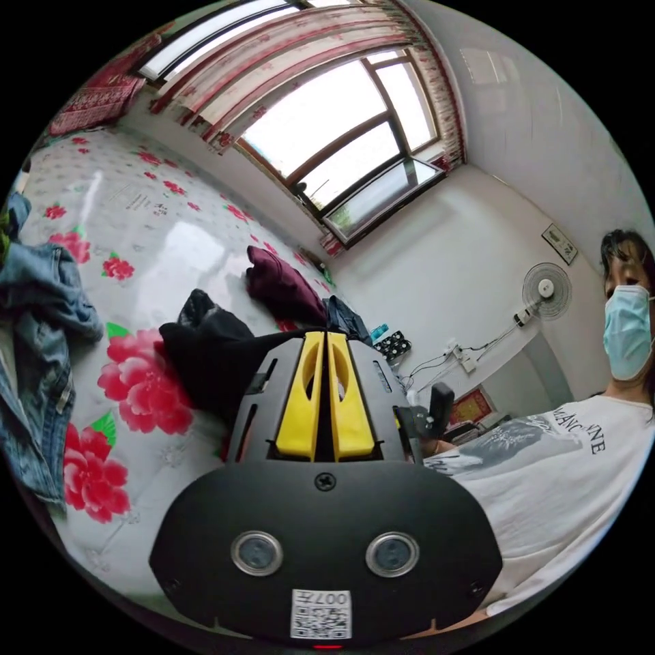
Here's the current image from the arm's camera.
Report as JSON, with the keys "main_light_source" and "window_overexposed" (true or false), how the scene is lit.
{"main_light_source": "daylight from the window", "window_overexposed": true}
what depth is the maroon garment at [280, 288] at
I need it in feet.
2.2 ft
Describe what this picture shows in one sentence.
A fisheye view from a gripper with yellow fingers shows clothes lying on a flower-patterned bed covering in a room with a window, a fan and a person wearing a face mask.
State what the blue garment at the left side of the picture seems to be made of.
It seems to be made of denim.
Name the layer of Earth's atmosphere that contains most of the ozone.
Most of the ozone is in the stratosphere.
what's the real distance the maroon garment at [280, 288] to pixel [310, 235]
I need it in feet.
4.9 ft
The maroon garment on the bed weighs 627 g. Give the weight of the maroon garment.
627 g
